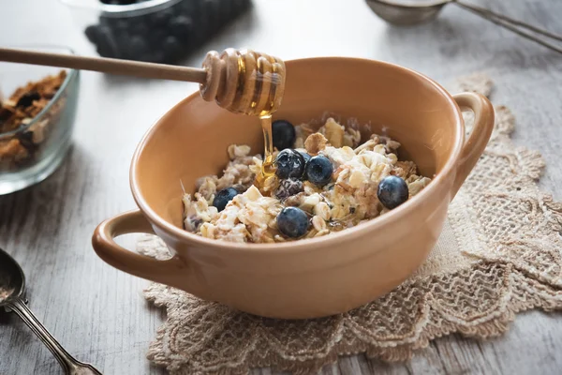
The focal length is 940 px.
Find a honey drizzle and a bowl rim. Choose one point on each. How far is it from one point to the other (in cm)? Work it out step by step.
Honey drizzle: pixel (267, 154), depth ~ 49.6 cm
Bowl rim: pixel (306, 242), depth ~ 39.1 cm
Offset across the image ~ 4.4 cm
Depth offset = 49.6 - 39.1 = 10.5 cm
Total distance = sqrt(offset across the image**2 + depth offset**2) = sqrt(4.4**2 + 10.5**2) = 11.4 cm
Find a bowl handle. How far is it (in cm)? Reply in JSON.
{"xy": [475, 134], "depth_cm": 43.9}
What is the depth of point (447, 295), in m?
0.445
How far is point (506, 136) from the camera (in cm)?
54.0
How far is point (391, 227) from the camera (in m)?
0.399
